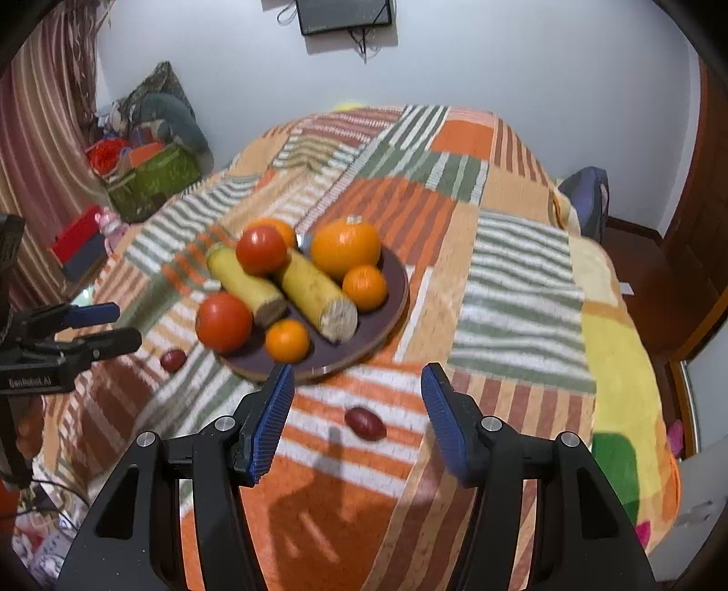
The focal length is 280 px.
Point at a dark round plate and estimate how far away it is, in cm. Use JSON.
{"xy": [251, 362], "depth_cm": 20.8}
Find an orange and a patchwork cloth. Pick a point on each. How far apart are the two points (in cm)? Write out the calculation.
Orange: pixel (365, 284), depth ≈ 22.4 cm
Patchwork cloth: pixel (517, 304), depth ≈ 22.2 cm
Offset in the image plane ≈ 13.8 cm
Depth offset = 22.4 − 22.2 = 0.2 cm
Total distance = √(offset in the image plane² + depth offset²) = √(13.8² + 0.2²) = 13.8 cm
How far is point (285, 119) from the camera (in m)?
1.180
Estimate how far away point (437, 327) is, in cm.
22.6
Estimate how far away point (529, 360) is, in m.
0.180
